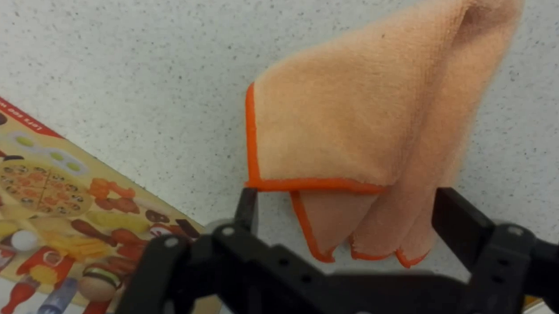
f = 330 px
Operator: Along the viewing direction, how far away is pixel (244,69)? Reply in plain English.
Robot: Depth: 203 mm.
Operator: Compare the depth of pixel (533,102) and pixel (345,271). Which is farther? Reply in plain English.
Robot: Pixel (345,271).
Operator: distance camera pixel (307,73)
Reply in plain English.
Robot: Close to 173 mm.
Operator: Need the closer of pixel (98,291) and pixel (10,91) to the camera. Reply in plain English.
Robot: Pixel (98,291), I think.
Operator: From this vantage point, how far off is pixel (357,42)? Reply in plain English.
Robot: It's about 165 mm away.
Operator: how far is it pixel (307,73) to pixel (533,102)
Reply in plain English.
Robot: The distance is about 135 mm.
